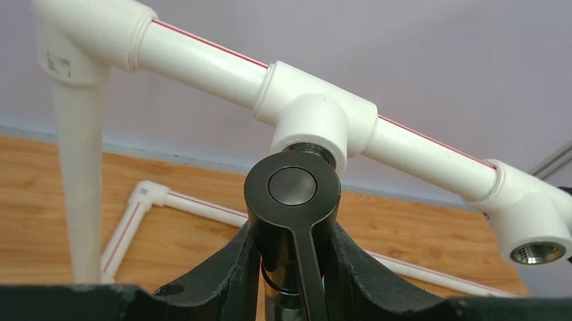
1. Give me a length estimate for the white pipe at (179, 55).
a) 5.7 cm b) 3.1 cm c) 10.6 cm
a
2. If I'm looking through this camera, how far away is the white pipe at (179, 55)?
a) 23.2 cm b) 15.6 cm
b
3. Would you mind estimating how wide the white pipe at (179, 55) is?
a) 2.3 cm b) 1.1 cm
a
